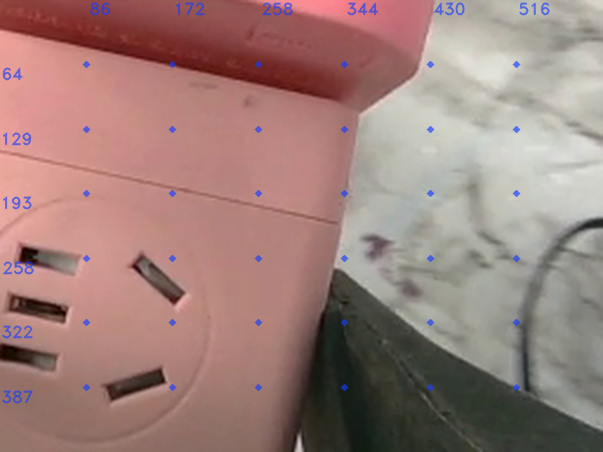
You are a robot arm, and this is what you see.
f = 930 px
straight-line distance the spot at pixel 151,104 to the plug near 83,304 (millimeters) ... 27
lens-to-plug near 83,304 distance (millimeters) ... 114
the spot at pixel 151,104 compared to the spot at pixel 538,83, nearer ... spot at pixel 151,104
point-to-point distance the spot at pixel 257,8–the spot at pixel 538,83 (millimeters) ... 205
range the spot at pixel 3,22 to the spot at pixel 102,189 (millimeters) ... 25
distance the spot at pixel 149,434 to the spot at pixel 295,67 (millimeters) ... 49
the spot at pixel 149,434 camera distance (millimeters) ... 116
